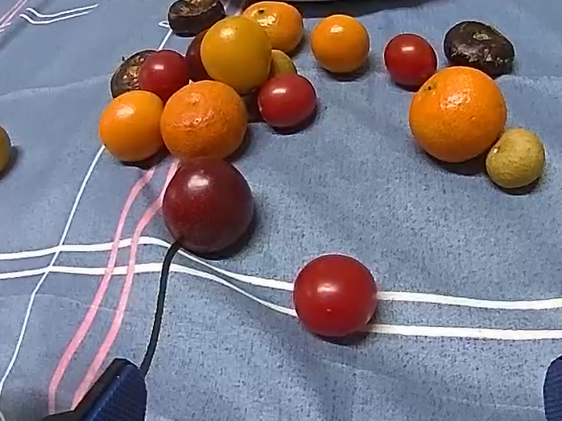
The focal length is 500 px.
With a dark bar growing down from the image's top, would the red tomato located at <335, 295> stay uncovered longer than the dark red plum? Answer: yes
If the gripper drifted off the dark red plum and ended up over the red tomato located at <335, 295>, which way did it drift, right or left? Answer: right
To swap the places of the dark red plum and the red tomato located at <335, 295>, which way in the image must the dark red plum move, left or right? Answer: right
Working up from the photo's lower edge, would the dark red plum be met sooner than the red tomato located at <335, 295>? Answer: no
